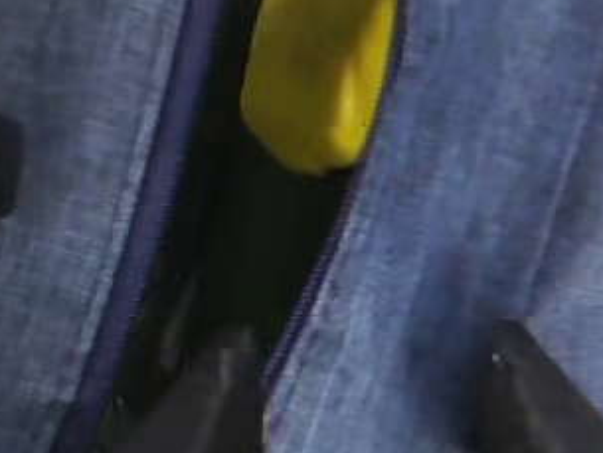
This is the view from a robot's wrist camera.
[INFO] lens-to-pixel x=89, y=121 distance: 14.3 cm.
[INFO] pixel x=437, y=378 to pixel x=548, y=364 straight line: 2.0 cm.
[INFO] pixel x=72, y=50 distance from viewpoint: 14.3 cm.
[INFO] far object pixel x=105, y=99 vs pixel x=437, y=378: Pixel x=105, y=99.
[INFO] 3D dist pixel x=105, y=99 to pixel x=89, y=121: 0.4 cm.
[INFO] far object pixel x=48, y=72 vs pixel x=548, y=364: Pixel x=48, y=72.
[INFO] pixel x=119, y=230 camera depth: 14.5 cm.
